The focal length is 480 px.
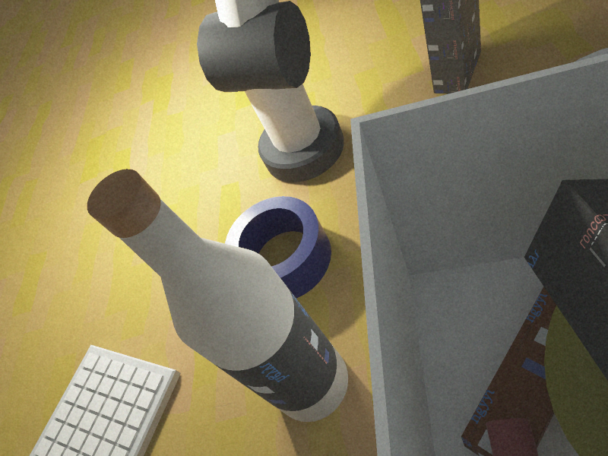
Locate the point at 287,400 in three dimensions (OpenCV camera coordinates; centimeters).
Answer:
(-1.3, 14.0, 38.4)

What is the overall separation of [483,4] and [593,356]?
600mm

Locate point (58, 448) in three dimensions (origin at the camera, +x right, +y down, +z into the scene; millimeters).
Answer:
(-253, 227, 492)

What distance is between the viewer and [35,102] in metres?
0.990

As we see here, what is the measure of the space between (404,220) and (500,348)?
141 mm

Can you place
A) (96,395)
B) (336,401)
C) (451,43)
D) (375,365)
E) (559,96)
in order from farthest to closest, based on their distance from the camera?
1. (451,43)
2. (96,395)
3. (336,401)
4. (559,96)
5. (375,365)

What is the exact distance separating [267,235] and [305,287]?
92 mm

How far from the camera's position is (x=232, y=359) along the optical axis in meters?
0.307

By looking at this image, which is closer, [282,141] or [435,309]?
[435,309]

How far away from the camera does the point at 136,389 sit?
501mm

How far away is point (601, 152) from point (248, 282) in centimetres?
26.6

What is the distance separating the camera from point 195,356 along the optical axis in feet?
1.705

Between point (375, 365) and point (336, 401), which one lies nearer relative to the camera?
point (375, 365)

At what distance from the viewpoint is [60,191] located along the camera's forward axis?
0.779 metres

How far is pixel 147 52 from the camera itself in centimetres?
94.9

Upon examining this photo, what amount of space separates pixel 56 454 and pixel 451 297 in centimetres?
43.0

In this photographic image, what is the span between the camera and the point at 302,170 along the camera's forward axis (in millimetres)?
591

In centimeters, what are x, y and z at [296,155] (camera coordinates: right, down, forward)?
(-1.0, -9.0, 59.2)

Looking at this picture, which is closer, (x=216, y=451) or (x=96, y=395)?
(x=216, y=451)

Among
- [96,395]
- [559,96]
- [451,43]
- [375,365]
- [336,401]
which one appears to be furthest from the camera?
[451,43]

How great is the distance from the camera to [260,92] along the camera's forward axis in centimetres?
52.3

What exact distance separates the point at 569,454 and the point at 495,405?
6.7cm

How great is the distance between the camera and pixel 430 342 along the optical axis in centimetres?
44.1
